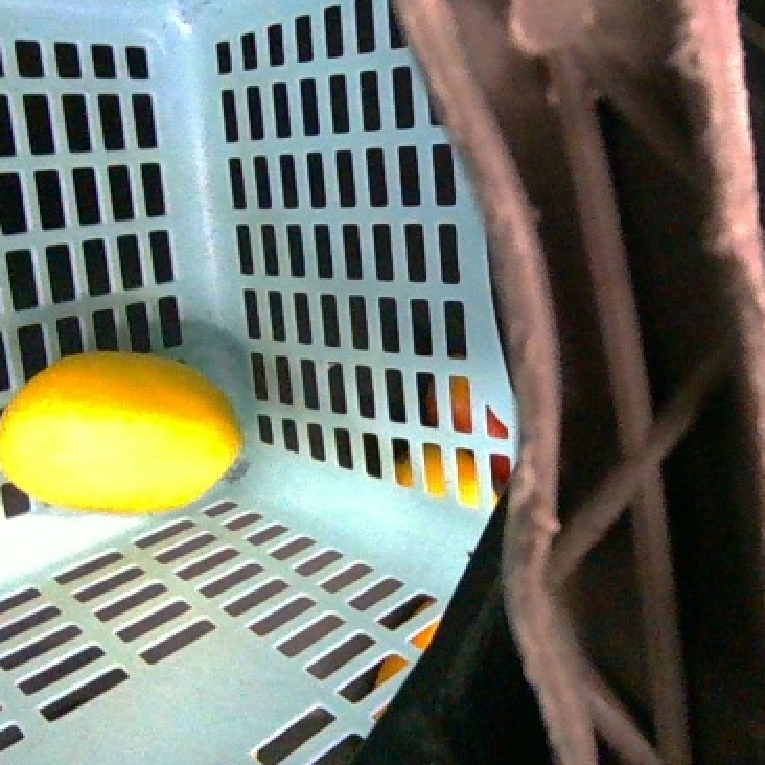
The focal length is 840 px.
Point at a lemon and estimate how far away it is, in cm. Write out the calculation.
Location: (116, 431)
Edges: (119, 352), (119, 515)
Apparent size = 515 - 352 = 163 px
Physical size ≈ 5.4 cm
Depth = focal length × physical size / apparent size = 840 × 5.4 / 163 = 27.8 cm
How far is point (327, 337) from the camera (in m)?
0.311
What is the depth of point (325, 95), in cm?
28.7
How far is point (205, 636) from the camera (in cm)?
25.6
